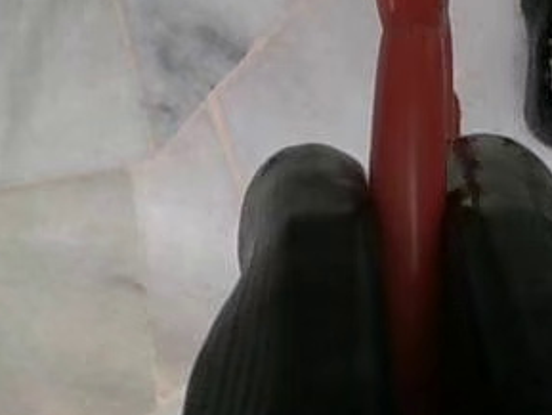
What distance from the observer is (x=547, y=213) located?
7.5 centimetres

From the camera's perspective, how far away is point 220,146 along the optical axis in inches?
25.29

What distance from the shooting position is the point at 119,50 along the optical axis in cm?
64.0

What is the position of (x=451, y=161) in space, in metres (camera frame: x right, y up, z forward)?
(0.018, 0.005, 0.081)

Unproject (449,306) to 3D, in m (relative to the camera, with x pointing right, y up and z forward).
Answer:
(0.016, -0.009, 0.070)

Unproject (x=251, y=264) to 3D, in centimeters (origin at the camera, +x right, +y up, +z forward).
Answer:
(-0.2, -0.5, 7.4)

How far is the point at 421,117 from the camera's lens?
80 millimetres

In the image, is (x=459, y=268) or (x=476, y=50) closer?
(x=459, y=268)

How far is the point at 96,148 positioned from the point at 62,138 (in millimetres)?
31

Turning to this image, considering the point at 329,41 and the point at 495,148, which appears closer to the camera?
the point at 495,148

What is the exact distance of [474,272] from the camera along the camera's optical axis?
69 mm

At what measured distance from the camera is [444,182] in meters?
0.078

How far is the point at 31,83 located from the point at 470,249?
2.116ft

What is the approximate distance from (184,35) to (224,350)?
1.908 feet

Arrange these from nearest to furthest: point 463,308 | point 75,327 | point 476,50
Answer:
point 463,308 < point 476,50 < point 75,327

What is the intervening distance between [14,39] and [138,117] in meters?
0.124

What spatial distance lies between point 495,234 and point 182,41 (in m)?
0.580

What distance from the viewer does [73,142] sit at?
2.202 feet

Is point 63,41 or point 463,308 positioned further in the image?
point 63,41

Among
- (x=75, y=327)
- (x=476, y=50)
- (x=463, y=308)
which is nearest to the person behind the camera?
(x=463, y=308)

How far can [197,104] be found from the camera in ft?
2.092

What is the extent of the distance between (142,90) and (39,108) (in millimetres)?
94

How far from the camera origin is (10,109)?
0.676m
